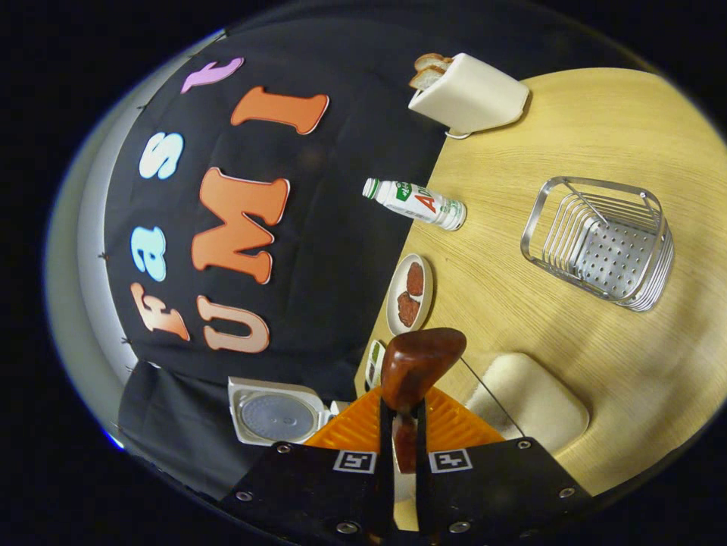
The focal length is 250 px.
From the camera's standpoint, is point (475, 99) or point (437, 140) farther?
point (437, 140)

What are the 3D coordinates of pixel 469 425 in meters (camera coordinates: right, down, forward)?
(0.044, 0.078, 0.080)

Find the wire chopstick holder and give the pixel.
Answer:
(598, 243)

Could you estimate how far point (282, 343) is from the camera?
0.844 m

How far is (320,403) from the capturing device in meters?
0.485

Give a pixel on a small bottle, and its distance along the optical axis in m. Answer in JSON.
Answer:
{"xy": [413, 204], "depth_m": 0.387}

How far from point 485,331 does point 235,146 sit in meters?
0.815

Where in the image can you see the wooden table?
[595, 136]

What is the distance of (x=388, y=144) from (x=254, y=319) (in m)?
0.783

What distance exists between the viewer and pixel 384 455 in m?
0.067

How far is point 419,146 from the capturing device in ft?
2.055

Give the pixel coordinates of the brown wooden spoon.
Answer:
[420, 362]

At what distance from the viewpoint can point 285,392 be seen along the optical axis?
454mm

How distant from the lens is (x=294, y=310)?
0.808 m

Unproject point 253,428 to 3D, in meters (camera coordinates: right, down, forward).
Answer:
(-0.295, 0.424, 0.438)

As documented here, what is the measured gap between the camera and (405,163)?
0.648m

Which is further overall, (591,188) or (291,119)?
(291,119)

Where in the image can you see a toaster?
(469, 94)

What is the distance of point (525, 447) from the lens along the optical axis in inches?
2.00

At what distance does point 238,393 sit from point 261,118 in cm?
80.4

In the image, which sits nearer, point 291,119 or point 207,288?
point 291,119

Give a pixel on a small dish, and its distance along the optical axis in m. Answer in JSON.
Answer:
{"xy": [374, 365], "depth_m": 0.678}

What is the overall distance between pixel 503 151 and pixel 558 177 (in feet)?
0.568
